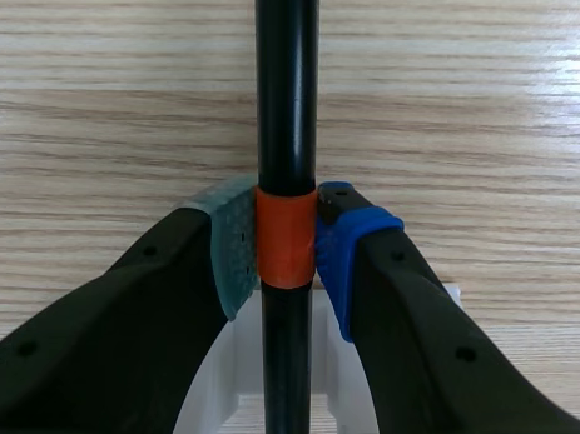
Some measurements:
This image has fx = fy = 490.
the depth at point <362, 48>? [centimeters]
11.5
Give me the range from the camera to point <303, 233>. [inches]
4.3
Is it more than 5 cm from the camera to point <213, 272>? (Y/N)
Y
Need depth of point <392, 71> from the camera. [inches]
4.6
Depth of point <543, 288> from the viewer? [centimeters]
15.5
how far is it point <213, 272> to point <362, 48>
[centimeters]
6.3
